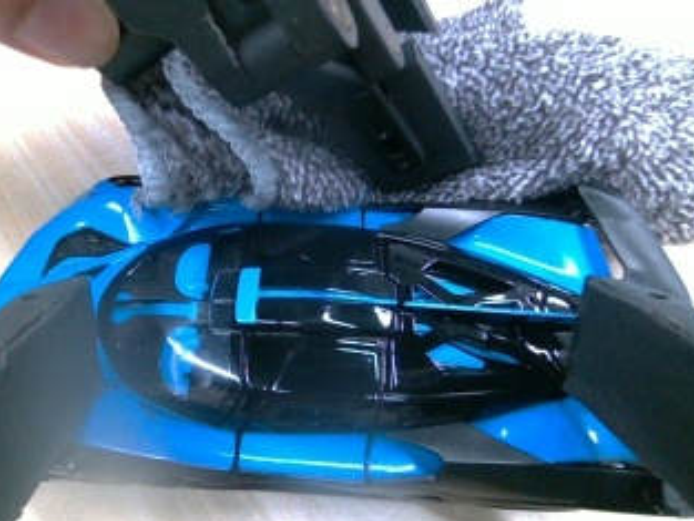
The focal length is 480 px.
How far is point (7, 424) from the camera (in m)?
0.060
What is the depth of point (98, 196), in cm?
11.4
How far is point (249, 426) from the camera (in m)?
0.089
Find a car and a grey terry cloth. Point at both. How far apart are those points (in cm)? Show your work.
Car: pixel (335, 346), depth ≈ 8.9 cm
Grey terry cloth: pixel (586, 109), depth ≈ 10.3 cm
Difference in the image plane ≈ 7.4 cm
Depth difference = 10.3 - 8.9 = 1.4 cm
Straight-line distance = √(difference in the image plane² + depth difference²) = √(7.4² + 1.4²) = 7.5 cm
